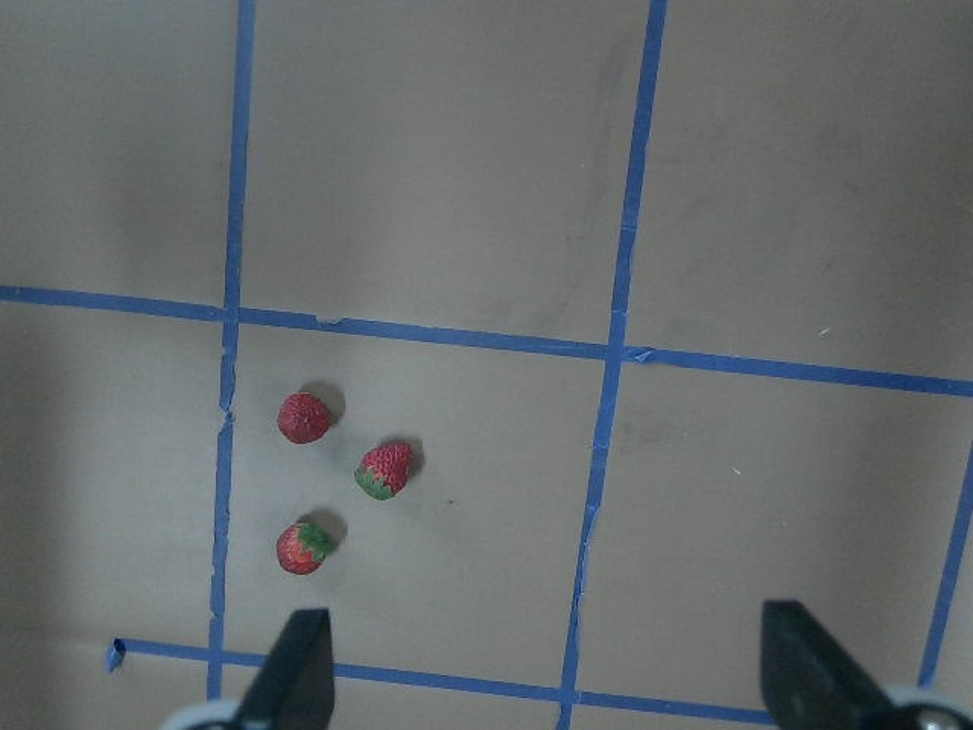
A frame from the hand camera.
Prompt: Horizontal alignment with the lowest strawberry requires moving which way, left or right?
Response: left

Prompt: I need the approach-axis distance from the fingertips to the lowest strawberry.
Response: 272 millimetres

